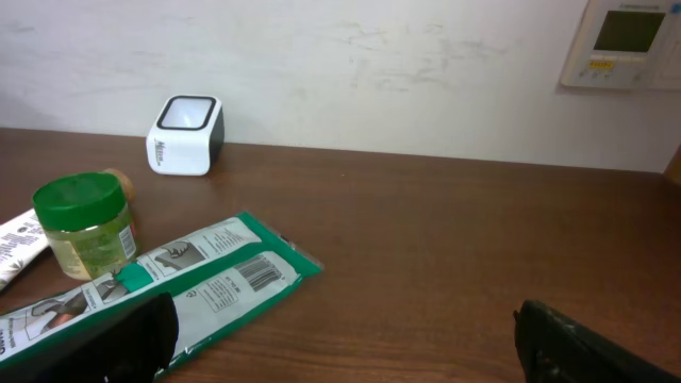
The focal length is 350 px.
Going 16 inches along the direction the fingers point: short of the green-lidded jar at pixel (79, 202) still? No
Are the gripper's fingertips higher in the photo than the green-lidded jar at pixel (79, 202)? No
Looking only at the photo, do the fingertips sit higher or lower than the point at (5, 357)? Higher
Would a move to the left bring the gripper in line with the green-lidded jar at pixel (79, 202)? Yes
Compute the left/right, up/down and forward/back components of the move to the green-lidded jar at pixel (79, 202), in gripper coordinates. 8.6 inches left / 2.2 inches down / 7.2 inches forward
